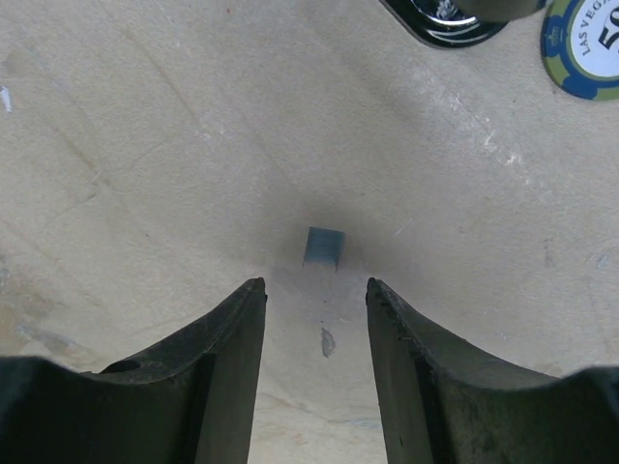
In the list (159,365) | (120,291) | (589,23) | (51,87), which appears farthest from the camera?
(120,291)

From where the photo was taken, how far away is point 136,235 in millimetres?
162

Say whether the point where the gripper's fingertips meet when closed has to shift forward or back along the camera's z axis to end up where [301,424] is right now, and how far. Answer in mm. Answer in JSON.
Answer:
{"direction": "forward", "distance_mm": 47}

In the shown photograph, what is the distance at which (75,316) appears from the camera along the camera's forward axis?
0.18 m

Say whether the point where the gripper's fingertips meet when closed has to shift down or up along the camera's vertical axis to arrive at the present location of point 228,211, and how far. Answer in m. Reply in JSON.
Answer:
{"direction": "up", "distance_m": 0.036}

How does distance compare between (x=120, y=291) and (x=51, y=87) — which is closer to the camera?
(x=51, y=87)

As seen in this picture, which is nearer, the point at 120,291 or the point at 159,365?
the point at 159,365

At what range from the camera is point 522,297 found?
0.16 m

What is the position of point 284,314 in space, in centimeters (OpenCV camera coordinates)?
(-1.0, 3.4, 17.0)

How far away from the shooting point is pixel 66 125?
0.482 ft

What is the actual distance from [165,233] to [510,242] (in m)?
0.13

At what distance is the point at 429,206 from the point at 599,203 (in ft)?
0.19

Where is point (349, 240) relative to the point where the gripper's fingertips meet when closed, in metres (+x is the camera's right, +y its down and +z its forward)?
(0.014, -0.025, 0.006)

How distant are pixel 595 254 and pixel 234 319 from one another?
129mm

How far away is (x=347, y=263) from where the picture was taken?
0.519ft

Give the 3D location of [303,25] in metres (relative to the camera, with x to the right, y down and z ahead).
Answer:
(-0.002, -0.062, 0.127)

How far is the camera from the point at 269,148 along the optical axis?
0.470 ft

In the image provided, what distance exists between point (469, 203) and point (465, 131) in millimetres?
25

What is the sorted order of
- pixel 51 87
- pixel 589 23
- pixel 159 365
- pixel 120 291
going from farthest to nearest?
pixel 120 291 → pixel 51 87 → pixel 589 23 → pixel 159 365

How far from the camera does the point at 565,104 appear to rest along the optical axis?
0.422ft

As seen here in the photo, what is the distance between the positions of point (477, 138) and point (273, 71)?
0.227 feet

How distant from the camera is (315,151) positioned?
14.2 centimetres

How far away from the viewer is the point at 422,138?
0.14m

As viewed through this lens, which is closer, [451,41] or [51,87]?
[451,41]

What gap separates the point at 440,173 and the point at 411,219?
0.02m

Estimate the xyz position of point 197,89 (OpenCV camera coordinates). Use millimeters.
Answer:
(-36, -46, 138)

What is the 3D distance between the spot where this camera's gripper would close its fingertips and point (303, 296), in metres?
0.02
